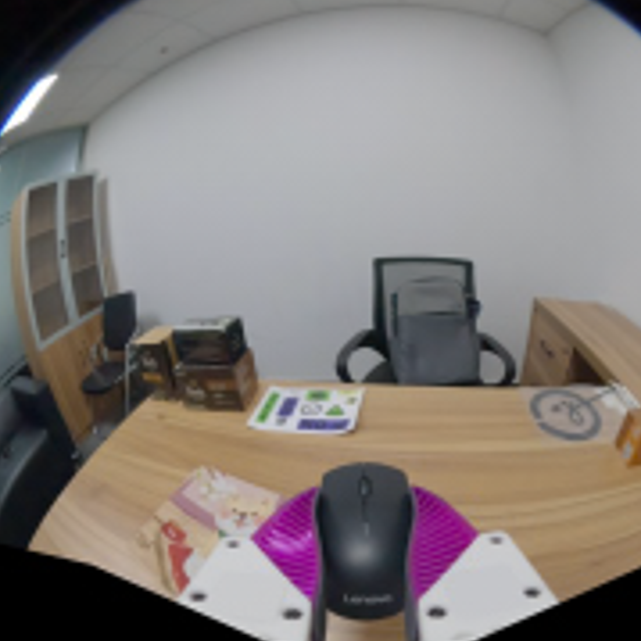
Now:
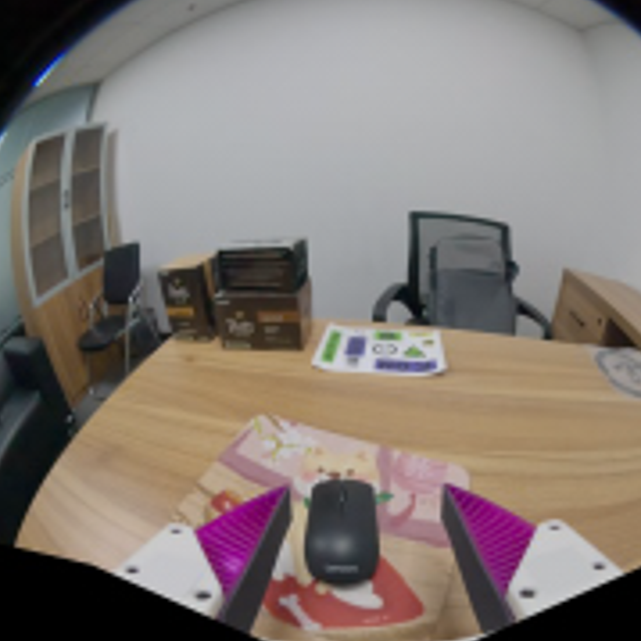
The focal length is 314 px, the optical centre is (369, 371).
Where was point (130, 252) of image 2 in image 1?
[126, 301]
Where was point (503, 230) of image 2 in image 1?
[467, 267]
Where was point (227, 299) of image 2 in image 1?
[183, 370]
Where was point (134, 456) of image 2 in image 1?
[116, 492]
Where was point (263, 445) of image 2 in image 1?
[200, 490]
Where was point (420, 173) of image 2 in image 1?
[388, 216]
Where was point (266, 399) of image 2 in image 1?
[209, 453]
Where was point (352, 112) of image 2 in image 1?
[320, 160]
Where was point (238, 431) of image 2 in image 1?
[184, 478]
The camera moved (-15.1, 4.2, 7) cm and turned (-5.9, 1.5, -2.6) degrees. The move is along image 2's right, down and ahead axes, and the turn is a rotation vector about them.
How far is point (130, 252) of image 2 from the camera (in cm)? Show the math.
Same point in image 1: (126, 301)
Lens distortion: too large to triangulate
Depth ≈ 137.3 cm
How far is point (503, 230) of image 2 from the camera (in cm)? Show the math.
Same point in image 1: (467, 267)
Lens distortion: too large to triangulate
Depth ≈ 111.3 cm
